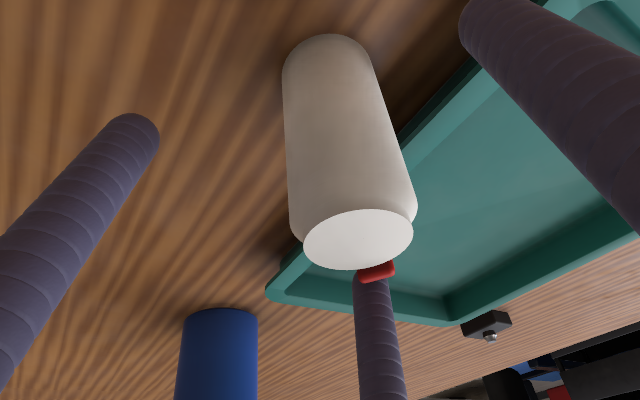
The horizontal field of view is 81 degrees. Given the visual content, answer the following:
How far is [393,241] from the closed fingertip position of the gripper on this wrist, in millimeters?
40

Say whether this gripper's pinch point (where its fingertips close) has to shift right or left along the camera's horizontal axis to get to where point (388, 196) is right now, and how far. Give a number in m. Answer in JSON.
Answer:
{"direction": "right", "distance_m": 0.018}

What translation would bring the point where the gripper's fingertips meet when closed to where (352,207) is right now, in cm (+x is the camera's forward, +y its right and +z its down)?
(-3.1, 0.7, 1.7)

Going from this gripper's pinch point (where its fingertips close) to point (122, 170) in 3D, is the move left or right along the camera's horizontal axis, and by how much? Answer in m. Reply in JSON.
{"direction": "left", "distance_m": 0.058}

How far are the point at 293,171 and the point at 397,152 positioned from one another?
0.036 m

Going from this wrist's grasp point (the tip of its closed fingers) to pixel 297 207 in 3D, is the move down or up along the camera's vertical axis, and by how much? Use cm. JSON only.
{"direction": "down", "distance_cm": 1.8}

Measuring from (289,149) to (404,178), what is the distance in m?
0.044

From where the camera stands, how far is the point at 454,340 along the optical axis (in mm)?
528

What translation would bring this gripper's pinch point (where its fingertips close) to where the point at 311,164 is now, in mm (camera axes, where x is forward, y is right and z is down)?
(-20, -5, 4)

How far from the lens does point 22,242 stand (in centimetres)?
7.6

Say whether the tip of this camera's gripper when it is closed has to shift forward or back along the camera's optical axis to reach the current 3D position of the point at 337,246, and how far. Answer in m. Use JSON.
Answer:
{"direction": "back", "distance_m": 0.018}

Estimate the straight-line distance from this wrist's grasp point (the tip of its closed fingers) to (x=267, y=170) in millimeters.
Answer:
94

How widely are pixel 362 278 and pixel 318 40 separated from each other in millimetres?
102

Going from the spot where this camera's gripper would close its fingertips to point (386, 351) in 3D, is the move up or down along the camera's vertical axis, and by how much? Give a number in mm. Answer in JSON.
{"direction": "down", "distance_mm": 72}

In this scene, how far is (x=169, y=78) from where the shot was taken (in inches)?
6.84

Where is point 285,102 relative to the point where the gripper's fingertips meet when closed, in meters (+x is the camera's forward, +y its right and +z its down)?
(0.017, -0.017, -0.026)

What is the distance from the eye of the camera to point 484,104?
0.200 meters

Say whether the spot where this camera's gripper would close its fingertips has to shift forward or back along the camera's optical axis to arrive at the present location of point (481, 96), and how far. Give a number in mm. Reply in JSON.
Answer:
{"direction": "forward", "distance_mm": 22}

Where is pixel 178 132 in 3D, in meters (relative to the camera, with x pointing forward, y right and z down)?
(0.199, -0.075, -0.036)

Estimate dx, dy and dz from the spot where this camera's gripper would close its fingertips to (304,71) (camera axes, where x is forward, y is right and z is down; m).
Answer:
(0.012, -0.009, -0.037)
